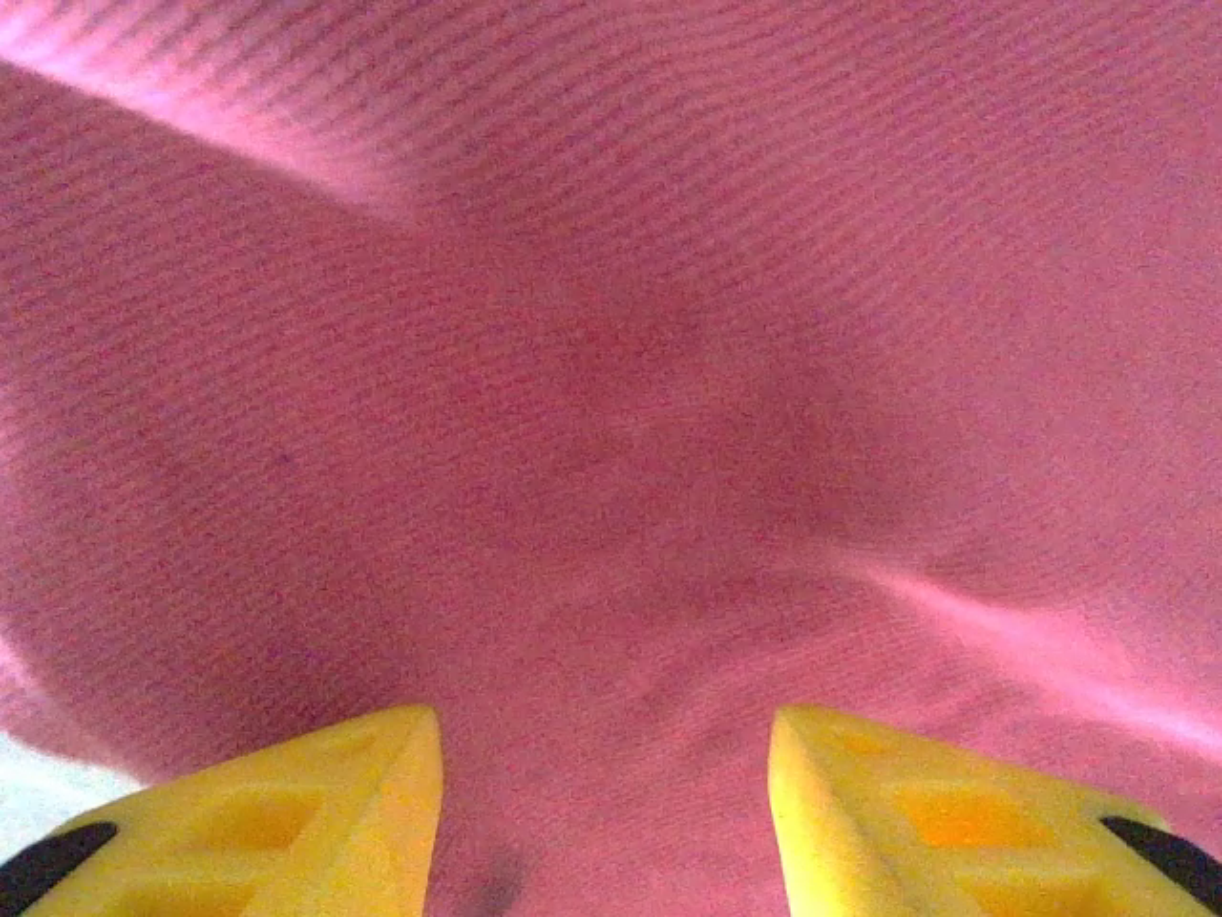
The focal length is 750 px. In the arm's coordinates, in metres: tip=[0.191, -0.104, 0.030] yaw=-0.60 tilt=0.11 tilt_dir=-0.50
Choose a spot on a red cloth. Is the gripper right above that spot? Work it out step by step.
Red cloth: pixel (611, 381)
Going straight down, the gripper lands at: (594, 663)
Error right in the image ≈ 0.002 m
Error up in the image ≈ 0.043 m
Image right, in the arm's axes = (cos(yaw), sin(yaw)) = (cos(-0.60), sin(-0.60)) = (0.825, -0.565)
Image up, in the arm's axes = (-sin(yaw), cos(yaw)) = (0.565, 0.825)
Move = error right * image right + error up * image up = 0.002 * (0.825, -0.565) + 0.043 * (0.565, 0.825) = (0.026, 0.034) m
New position = tip + move = (0.191, -0.104) + (0.026, 0.034) = (0.217, -0.070) m
Distance to move = sqrt(0.026^2 + 0.034^2) = 0.043 m
Lined up (within 0.02 m)? 0.043 >= 0.02, so no
